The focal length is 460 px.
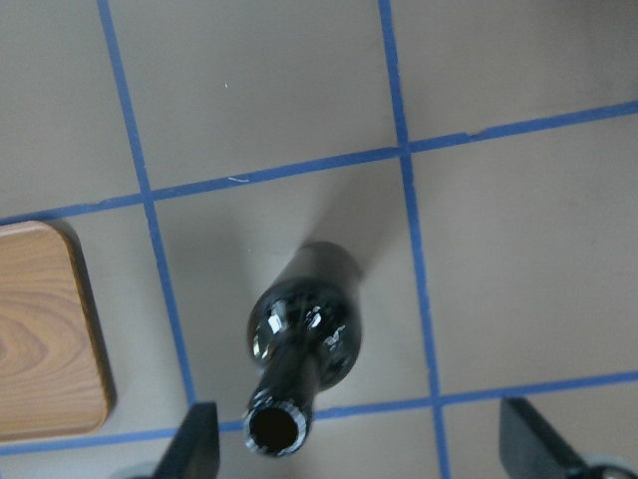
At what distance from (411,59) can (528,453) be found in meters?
0.343

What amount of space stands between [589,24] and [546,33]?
0.114 feet

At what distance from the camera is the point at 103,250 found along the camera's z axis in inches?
17.76

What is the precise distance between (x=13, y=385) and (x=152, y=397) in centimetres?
15.1

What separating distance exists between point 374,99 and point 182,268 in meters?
0.238

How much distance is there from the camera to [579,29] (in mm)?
380

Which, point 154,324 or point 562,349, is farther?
point 154,324

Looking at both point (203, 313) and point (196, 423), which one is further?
point (203, 313)

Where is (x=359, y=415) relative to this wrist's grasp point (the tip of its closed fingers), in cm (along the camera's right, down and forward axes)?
(2.6, 11.7, 29.9)

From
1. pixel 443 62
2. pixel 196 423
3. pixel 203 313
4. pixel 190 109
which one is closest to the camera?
pixel 196 423

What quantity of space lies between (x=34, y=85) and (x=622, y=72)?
51.8 centimetres

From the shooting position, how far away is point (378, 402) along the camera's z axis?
1.491ft

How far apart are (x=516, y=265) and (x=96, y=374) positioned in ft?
1.397

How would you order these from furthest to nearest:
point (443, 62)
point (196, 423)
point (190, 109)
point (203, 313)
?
1. point (203, 313)
2. point (190, 109)
3. point (443, 62)
4. point (196, 423)

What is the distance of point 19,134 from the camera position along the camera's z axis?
0.437 m

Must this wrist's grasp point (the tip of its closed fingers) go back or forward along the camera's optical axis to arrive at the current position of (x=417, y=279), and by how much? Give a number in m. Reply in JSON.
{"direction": "forward", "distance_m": 0.269}

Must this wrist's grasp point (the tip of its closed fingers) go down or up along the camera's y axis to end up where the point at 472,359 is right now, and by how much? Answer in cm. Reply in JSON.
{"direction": "down", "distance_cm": 5.6}

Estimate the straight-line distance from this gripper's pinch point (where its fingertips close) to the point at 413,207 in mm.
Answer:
281

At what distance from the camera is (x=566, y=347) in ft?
1.407

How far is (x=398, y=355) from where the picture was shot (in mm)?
444

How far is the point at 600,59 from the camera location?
0.382 metres

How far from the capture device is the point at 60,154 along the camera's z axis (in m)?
0.437

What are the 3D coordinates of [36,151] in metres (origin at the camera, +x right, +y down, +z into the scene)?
(-0.270, -0.084, 0.439)

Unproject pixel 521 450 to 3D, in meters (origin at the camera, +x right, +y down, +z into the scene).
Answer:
(0.056, 0.059, 0.130)

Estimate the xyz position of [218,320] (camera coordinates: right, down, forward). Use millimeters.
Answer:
(-100, 80, 454)

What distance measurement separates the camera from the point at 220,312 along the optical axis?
0.453 m

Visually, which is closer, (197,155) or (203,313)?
(197,155)
